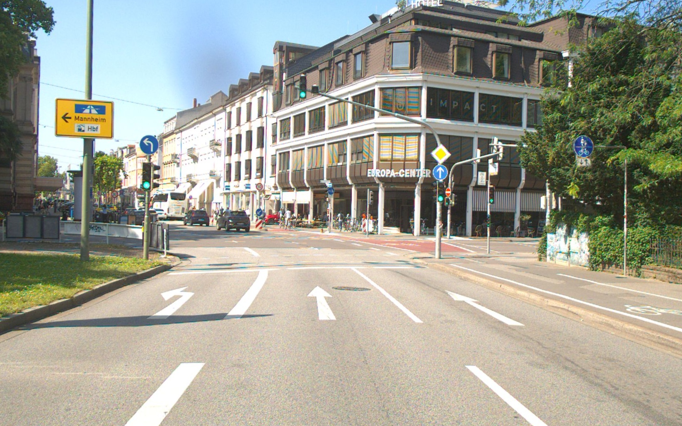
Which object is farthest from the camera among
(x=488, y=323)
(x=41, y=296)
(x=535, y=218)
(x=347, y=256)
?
(x=535, y=218)

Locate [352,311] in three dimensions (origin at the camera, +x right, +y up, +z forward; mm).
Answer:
(185, -1551, 10975)

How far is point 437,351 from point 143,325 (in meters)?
4.21

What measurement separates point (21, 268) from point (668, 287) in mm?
14978

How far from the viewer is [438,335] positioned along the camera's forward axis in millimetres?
9017

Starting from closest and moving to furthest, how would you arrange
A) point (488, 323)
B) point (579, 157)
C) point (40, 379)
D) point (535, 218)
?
point (40, 379) < point (488, 323) < point (579, 157) < point (535, 218)

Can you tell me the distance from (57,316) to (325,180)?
142 ft

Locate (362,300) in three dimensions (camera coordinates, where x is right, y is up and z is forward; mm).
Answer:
(400, -1573, 12623)

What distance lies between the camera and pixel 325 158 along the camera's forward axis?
59.0 meters

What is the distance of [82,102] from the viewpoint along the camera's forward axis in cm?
1842

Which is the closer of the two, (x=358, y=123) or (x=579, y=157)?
(x=579, y=157)

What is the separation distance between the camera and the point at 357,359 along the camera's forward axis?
282 inches

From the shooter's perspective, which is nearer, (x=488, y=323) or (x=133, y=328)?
(x=133, y=328)

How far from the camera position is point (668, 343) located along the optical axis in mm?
8829

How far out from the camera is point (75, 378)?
20.7ft

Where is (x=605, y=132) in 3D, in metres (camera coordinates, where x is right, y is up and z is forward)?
(8.26, 2.41, 20.97)

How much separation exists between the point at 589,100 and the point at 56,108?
1628cm

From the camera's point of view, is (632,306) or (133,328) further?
(632,306)

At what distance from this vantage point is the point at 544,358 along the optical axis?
7.75 meters

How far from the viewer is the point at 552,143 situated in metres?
21.0

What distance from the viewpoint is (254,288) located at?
568 inches

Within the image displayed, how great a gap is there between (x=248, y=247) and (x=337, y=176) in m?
27.0

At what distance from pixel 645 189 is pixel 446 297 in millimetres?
9801
